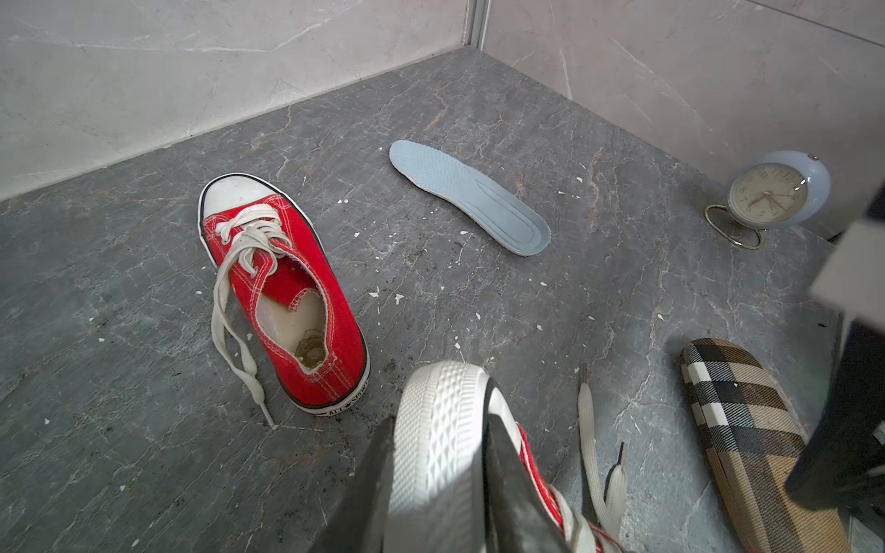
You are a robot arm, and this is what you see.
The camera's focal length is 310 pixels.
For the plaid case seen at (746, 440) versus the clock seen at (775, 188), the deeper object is the clock.
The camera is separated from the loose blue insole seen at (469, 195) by 38.7 cm.
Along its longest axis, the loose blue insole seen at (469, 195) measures 24.0 cm.
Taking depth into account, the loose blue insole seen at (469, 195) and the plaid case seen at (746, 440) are 32.3 cm apart.
